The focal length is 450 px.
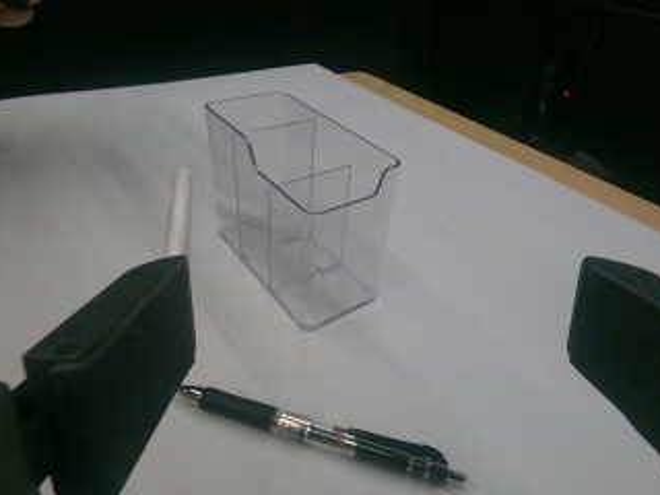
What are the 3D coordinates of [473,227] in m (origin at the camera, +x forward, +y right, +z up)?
(0.384, 0.123, 0.017)

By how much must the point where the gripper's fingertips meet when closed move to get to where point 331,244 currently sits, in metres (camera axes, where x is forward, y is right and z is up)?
(0.129, -0.009, 0.010)

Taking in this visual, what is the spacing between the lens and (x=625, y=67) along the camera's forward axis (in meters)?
1.706

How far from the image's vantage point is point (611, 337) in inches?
3.18

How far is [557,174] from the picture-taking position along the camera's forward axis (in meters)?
0.520

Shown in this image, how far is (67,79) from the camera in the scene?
834mm

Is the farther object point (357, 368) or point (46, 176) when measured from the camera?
point (46, 176)

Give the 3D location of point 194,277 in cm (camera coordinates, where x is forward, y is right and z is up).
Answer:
(30.4, -9.2, -2.0)

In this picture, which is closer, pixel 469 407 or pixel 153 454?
pixel 153 454

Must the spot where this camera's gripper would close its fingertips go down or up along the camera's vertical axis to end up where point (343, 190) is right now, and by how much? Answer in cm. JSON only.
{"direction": "up", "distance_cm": 4.4}

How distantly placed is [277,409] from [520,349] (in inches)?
6.11

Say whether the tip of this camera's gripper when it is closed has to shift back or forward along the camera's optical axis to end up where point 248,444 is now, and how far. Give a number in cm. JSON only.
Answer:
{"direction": "forward", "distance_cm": 10.1}

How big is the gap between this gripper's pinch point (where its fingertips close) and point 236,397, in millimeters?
141

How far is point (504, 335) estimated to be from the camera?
28.4 centimetres

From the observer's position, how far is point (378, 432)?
224 mm

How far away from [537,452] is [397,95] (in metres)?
0.599

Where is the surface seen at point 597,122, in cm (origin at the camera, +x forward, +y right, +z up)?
(186.1, 111.9, 52.3)

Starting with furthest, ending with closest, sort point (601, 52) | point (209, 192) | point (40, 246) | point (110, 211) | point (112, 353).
point (601, 52), point (209, 192), point (110, 211), point (40, 246), point (112, 353)

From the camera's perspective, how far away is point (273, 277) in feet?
0.919

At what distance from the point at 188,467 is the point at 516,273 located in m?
0.259

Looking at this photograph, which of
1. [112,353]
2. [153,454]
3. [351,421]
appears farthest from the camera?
[351,421]

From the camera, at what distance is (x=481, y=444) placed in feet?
0.728

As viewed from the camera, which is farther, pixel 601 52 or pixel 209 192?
pixel 601 52

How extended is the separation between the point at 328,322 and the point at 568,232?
24.2 centimetres

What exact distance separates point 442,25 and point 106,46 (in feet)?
3.724

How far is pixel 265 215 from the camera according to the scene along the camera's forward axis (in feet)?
0.853

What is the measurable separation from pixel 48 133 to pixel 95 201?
0.160 m
